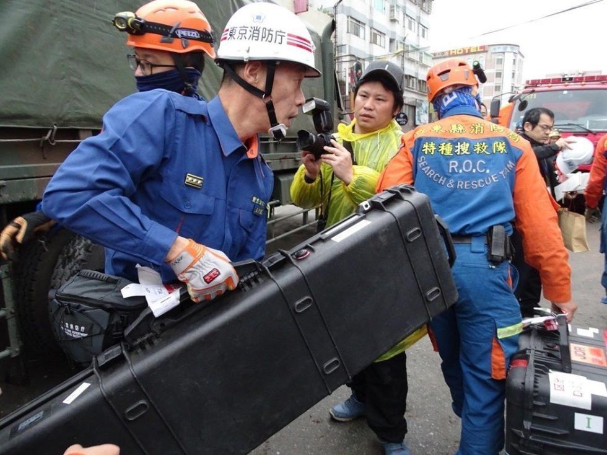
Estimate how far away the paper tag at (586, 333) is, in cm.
191.2
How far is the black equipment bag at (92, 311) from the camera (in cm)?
125.7
